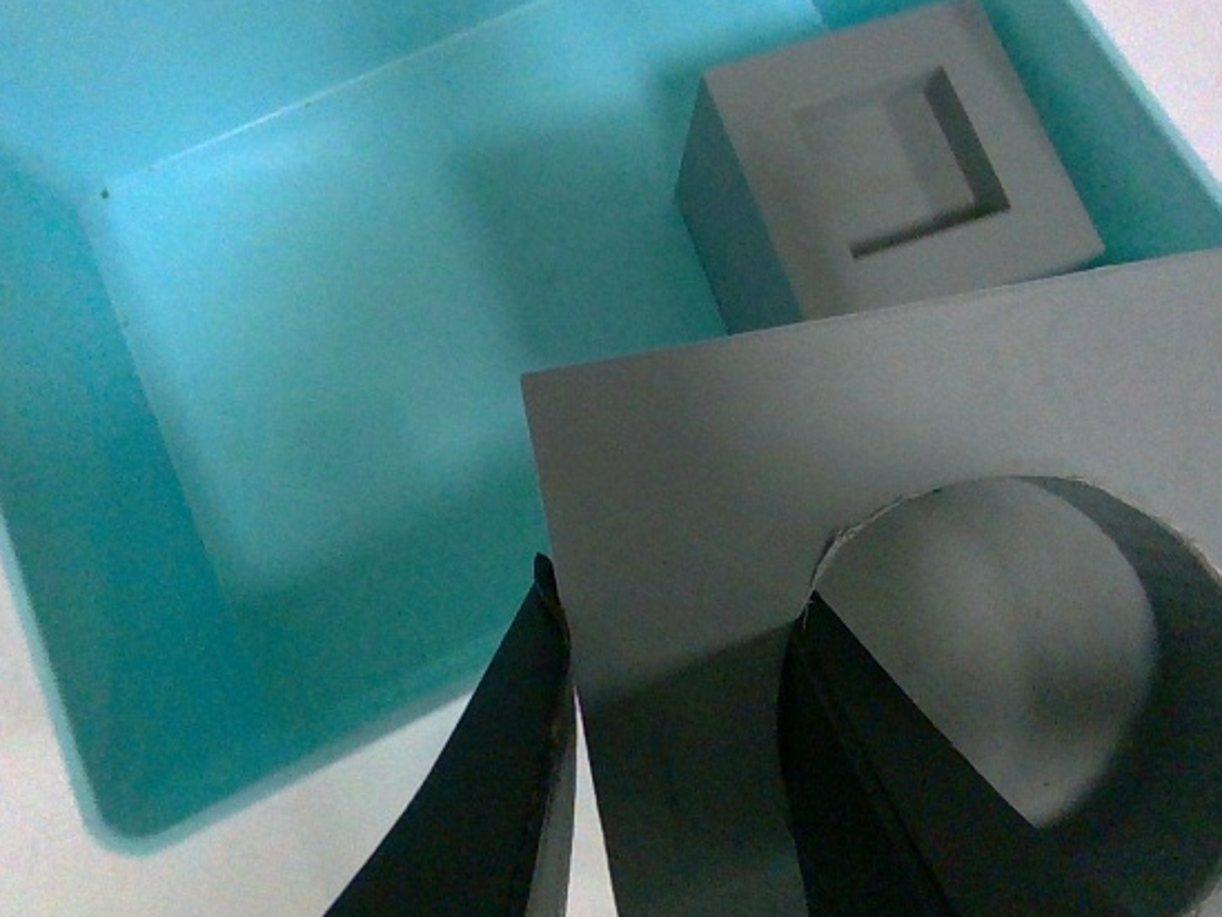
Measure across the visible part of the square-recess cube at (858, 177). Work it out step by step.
Physical size ≈ 11.4 cm
Opposite edges: (688, 226), (1039, 126)
Apparent size = sqrt((1039 - 688)^2 + (226 - 126)^2) = 365 px
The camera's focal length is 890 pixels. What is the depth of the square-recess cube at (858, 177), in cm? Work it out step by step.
Depth = focal length * physical size / apparent size = 890 * 11.4 / 365 = 27.8 cm
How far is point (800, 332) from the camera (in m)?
0.097
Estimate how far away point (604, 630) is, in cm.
9.1
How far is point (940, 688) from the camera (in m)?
0.102
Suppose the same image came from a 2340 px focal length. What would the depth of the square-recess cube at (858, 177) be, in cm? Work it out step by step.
Depth = focal length * physical size / apparent size = 2340 * 11.4 / 365 = 73.1 cm
